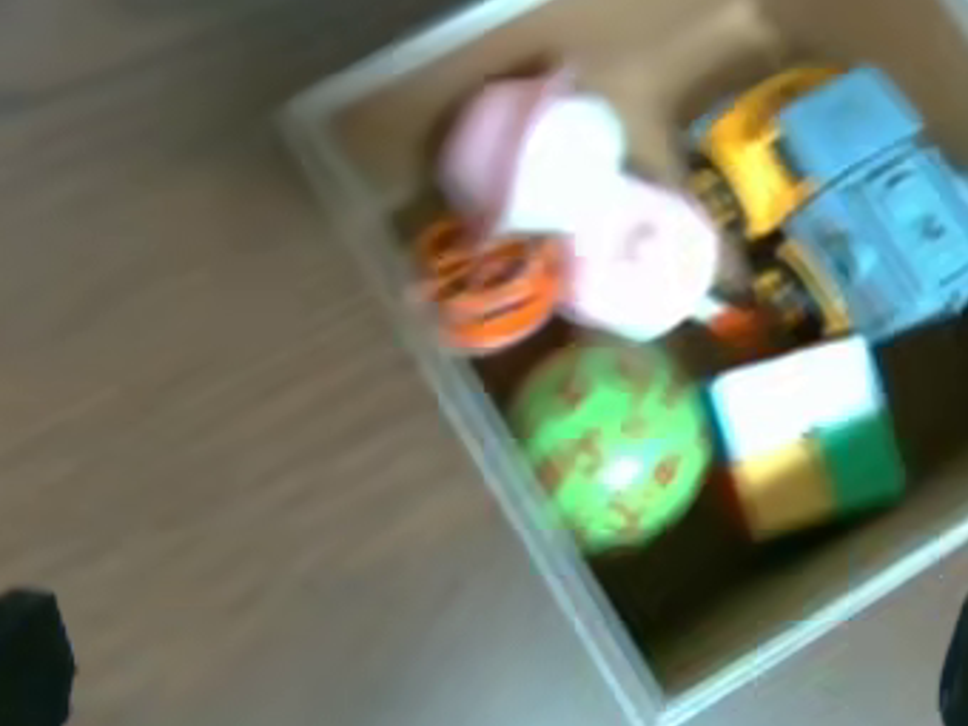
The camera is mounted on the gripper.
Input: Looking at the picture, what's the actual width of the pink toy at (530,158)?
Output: 0.057 meters, roughly.
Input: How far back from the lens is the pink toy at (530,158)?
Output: Roughly 0.279 meters from the viewpoint.
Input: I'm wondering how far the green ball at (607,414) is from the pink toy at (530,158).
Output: They're about 0.080 meters apart.
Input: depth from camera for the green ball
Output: Estimated at 0.271 meters.
